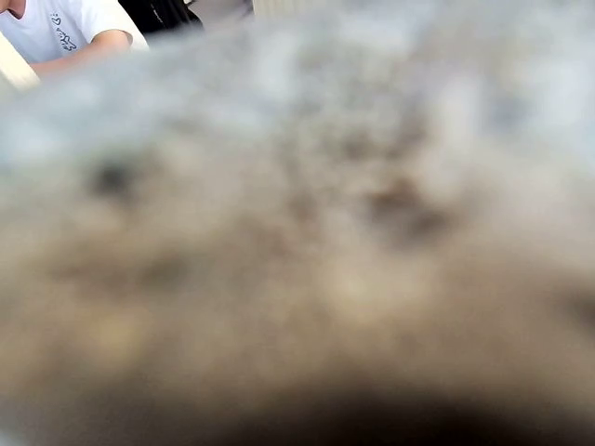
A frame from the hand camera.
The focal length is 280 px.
From the camera, how far is point 312,249?
Options: 48 mm | 86 mm
86 mm

Now find how far point 419,392 is from point 312,249.
Options: 45 mm | 25 mm | 81 mm
45 mm

Give the depth of point 69,293 relative to the camera.
Options: 46 mm | 85 mm | 25 mm
85 mm

Can you tell how far point 103,402 is from the camera?
Options: 34 mm | 66 mm
66 mm

Please compute the straight-line distance between point 99,385 and point 235,391.
Options: 17 mm | 68 mm | 34 mm
34 mm

please estimate depth for point 419,392
Options: 9 mm | 33 mm | 62 mm | 17 mm
62 mm

What is the direct line distance between point 58,321 and point 69,293?
9 mm

Determine whether point 235,391 is positioned at a distance of less than 100 mm from the camera.
Options: Yes | No
Yes

